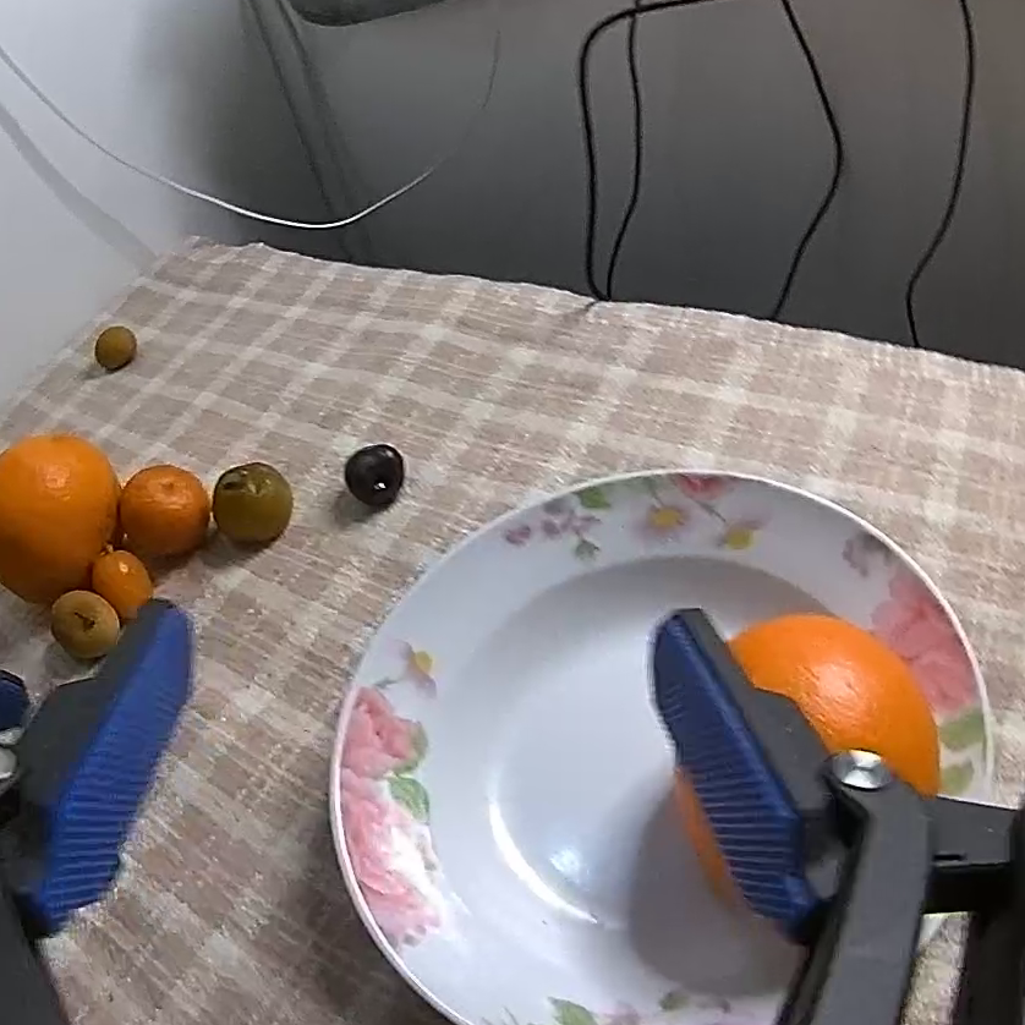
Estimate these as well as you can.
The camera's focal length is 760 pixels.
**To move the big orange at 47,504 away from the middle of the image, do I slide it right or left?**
left

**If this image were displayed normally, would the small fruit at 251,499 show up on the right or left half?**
left

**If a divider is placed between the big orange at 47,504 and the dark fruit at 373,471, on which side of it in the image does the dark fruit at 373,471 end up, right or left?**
right

